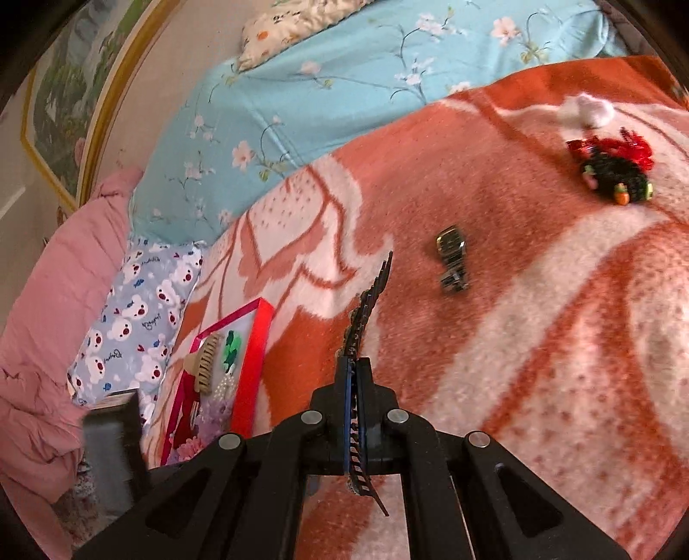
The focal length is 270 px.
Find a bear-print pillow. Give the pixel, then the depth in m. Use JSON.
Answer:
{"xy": [133, 310], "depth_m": 0.495}

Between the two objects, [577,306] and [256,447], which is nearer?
[256,447]

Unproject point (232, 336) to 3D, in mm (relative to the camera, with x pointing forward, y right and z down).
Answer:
(387, -185, 65)

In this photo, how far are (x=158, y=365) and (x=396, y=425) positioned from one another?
664mm

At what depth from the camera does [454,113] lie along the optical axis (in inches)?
12.38

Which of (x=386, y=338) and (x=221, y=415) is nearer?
(x=386, y=338)

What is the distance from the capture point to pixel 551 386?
0.365ft

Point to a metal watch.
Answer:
[450,262]

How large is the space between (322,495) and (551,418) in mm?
170

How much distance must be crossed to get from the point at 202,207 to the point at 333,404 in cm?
65.5

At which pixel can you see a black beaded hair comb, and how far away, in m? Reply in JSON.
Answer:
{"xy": [366, 301], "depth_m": 0.147}

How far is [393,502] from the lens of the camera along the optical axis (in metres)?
0.12

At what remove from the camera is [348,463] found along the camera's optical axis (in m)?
0.07

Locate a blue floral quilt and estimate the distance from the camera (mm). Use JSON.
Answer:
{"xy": [344, 86], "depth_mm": 355}

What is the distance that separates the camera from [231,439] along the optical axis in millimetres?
66

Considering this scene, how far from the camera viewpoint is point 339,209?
0.41m

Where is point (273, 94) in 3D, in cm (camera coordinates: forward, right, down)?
(36.6, -13.9, -36.6)

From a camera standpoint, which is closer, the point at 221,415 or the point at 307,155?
the point at 221,415

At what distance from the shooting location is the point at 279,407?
0.27 meters

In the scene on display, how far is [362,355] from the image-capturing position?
24.0cm

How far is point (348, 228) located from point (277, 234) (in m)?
0.17
